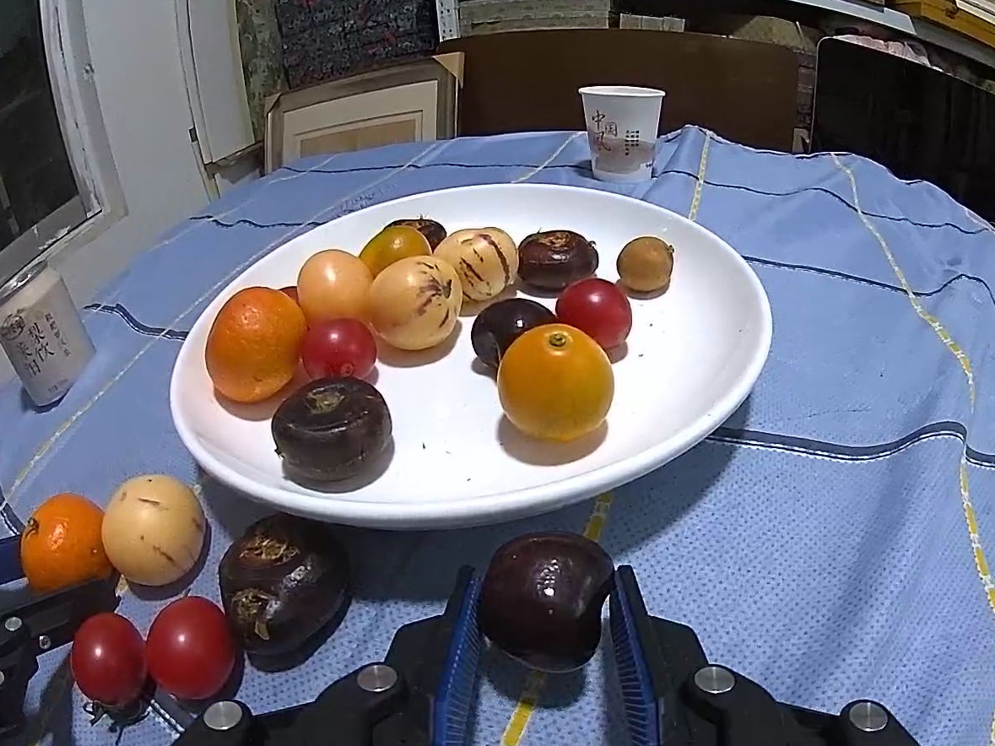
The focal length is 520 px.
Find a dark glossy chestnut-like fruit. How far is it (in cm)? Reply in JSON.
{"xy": [546, 610], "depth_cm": 10.7}
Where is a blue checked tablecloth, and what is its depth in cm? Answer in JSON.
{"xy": [884, 466], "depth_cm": 16.5}
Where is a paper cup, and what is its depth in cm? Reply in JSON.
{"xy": [624, 132], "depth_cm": 36.7}
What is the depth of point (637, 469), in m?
0.129
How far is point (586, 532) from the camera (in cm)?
16.0
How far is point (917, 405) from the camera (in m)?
0.182
